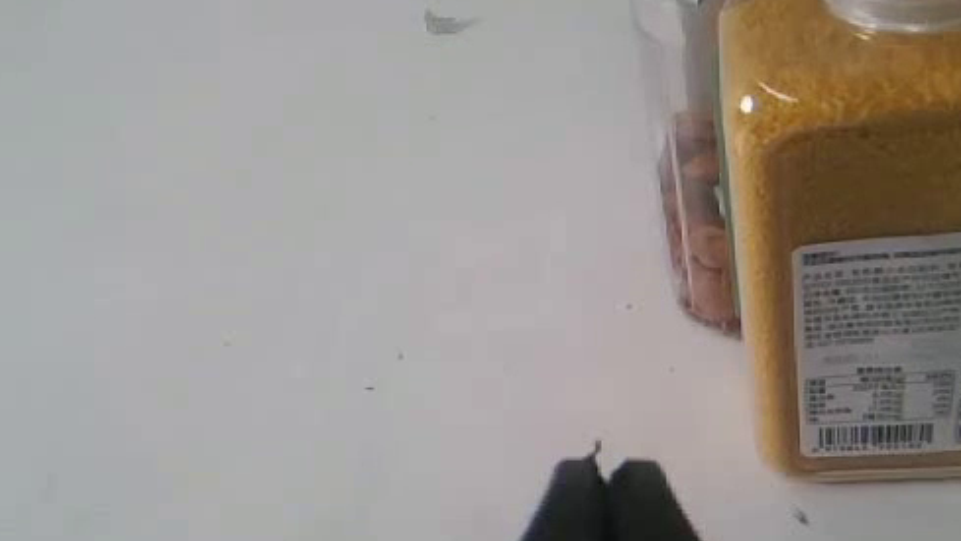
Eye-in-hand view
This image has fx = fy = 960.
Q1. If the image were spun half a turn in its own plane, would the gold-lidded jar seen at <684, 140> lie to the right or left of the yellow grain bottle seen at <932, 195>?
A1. right

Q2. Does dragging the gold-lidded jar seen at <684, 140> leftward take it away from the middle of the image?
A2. no

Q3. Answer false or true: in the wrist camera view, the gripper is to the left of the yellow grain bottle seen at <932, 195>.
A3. true

